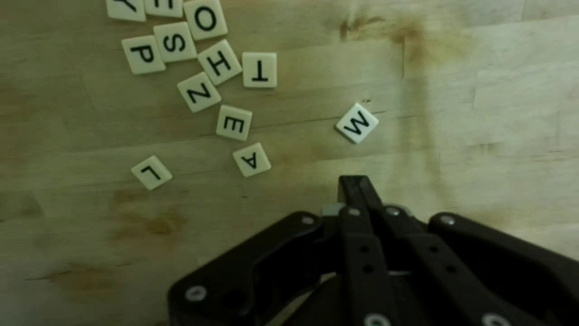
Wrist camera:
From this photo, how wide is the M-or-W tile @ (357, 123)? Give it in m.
0.019 m
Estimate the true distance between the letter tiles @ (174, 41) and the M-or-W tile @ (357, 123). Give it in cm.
11.1 cm
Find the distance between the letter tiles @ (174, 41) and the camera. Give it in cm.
17.6 cm
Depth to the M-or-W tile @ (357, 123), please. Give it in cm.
19.8 cm
